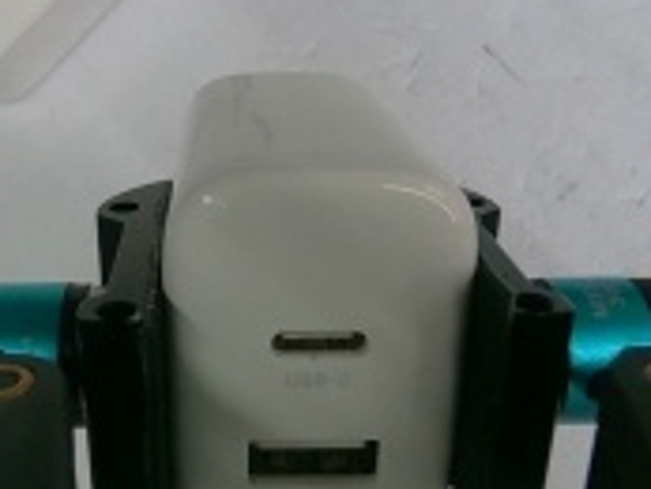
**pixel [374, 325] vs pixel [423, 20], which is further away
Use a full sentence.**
Of pixel [374, 325] and pixel [423, 20], the more distant from the viewpoint is pixel [423, 20].

